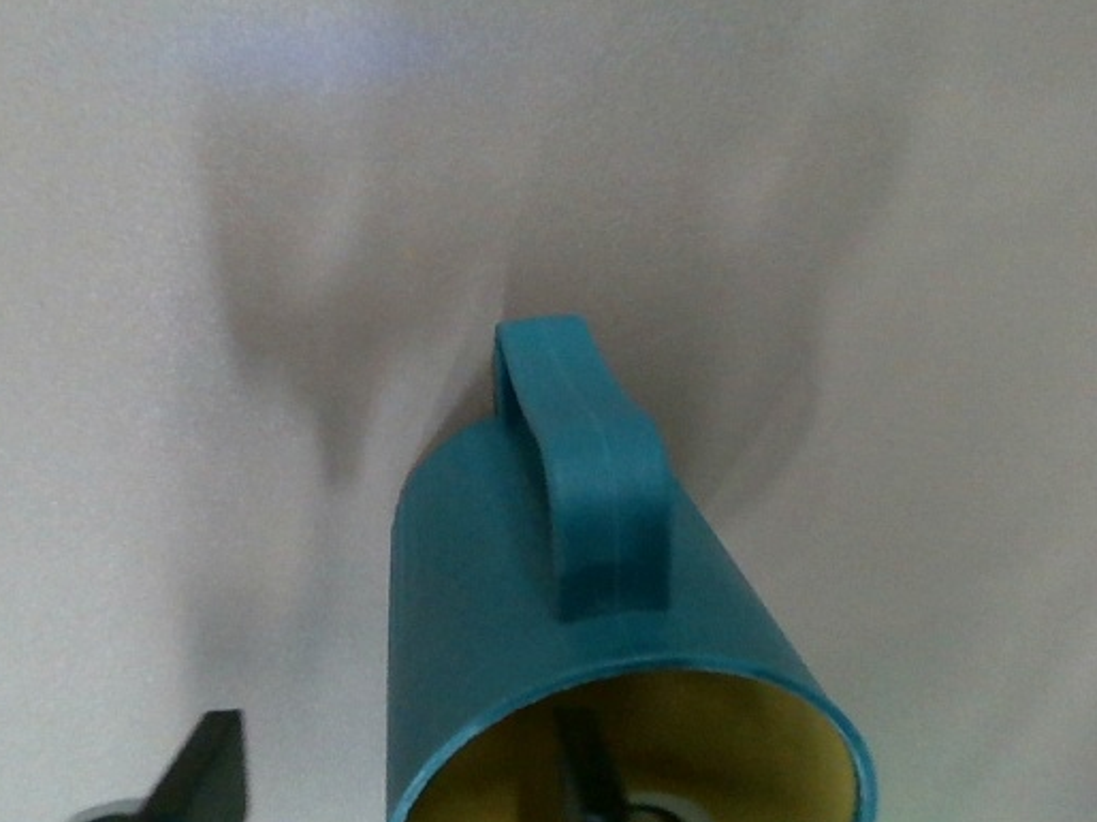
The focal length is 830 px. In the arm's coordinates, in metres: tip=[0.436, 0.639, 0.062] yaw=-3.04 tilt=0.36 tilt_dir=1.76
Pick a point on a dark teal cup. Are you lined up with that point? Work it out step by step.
Dark teal cup: pixel (513, 607)
Spot straight below the gripper: (401, 739)
Error right in the picture ≈ 0.020 m
Error up in the picture ≈ 0.044 m
Picture right, in the arm's axes = (cos(yaw), sin(yaw)) = (cos(-3.04), sin(-3.04)) = (-0.995, -0.101)
Picture up, in the arm's axes = (-sin(yaw), cos(yaw)) = (0.101, -0.995)
Move = error right · picture right + error up · picture up = 0.020 · (-0.995, -0.101) + 0.044 · (0.101, -0.995) = (-0.015, -0.046) m
Goal = tip + move = (0.436, 0.639) + (-0.015, -0.046) = (0.421, 0.593) m
Length of the move = √((-0.015)² + (-0.046)²) = 0.048 m
Lined up (within 0.02 m)? 0.048 ≥ 0.02, so no
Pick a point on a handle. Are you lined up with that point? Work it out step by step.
Handle: pixel (590, 468)
Spot straight below the gripper: (401, 739)
Error right in the picture ≈ 0.029 m
Error up in the picture ≈ 0.071 m
Picture right, in the arm's axes = (cos(yaw), sin(yaw)) = (cos(-3.04), sin(-3.04)) = (-0.995, -0.101)
Picture up, in the arm's axes = (-sin(yaw), cos(yaw)) = (0.101, -0.995)
Move = error right · picture right + error up · picture up = 0.029 · (-0.995, -0.101) + 0.071 · (0.101, -0.995) = (-0.022, -0.074) m
Goal = tip + move = (0.436, 0.639) + (-0.022, -0.074) = (0.414, 0.565) m
Length of the move = √((-0.022)² + (-0.074)²) = 0.077 m
Lined up (within 0.02 m)? 0.077 ≥ 0.02, so no
